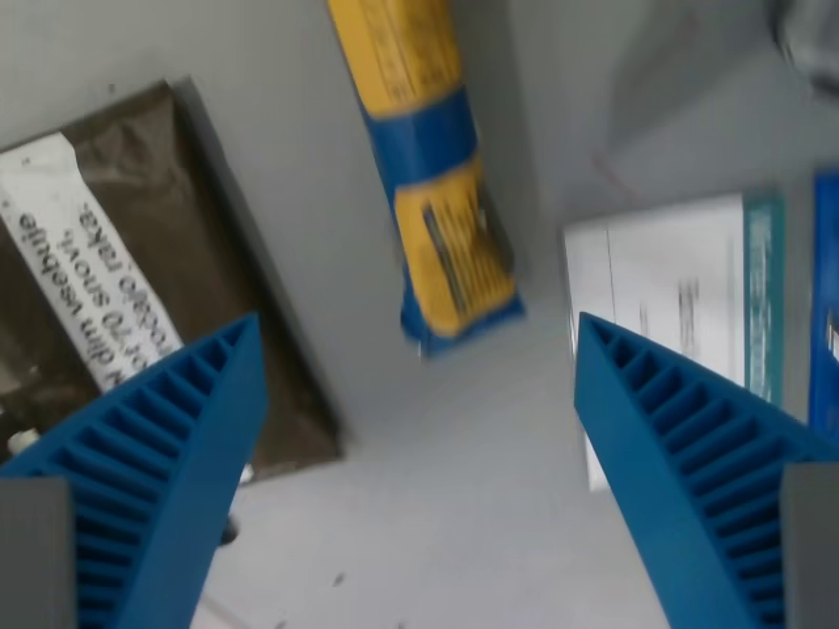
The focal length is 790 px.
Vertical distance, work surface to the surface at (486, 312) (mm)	24
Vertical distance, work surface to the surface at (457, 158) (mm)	30
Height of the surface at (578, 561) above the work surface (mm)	0
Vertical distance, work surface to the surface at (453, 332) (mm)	29
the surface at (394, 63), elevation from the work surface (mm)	33
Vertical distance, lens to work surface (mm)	260
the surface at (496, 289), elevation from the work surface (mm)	24
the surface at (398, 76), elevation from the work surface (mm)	33
